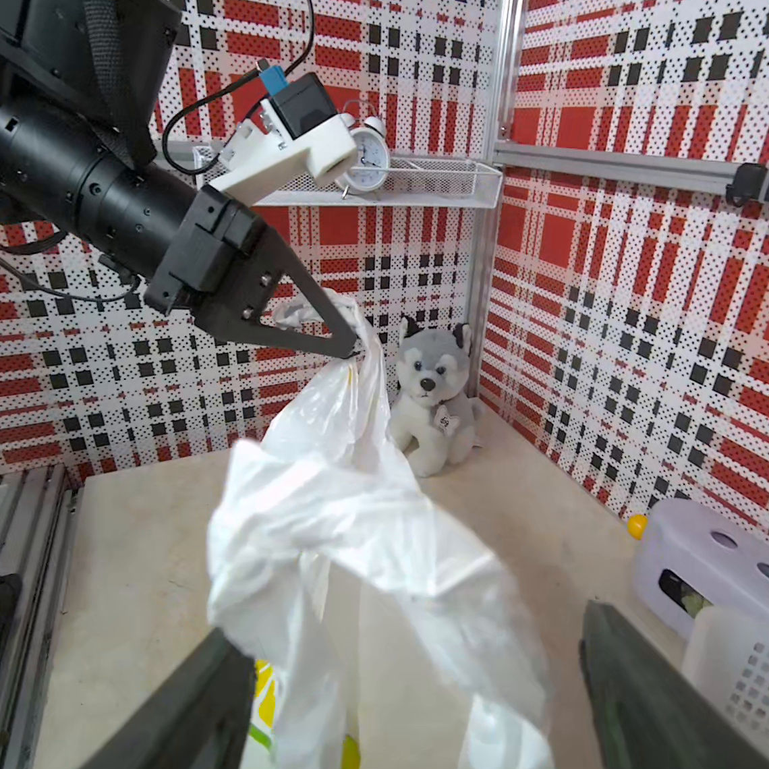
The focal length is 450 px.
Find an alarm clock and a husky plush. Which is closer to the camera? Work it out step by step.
Alarm clock: at (372, 129), depth ≈ 62.1 cm
Husky plush: at (434, 413), depth ≈ 70.7 cm
Compare the depths: 62.1 < 70.7
Answer: alarm clock
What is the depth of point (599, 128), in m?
0.635
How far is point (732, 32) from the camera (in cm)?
47.5
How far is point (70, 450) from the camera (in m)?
0.703
